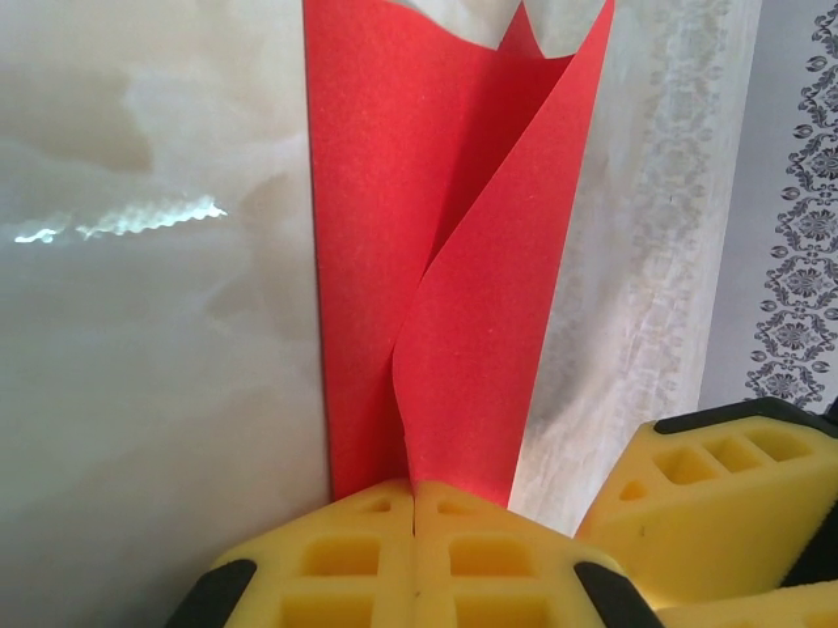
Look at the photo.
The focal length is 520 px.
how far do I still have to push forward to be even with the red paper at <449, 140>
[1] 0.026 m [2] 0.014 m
1
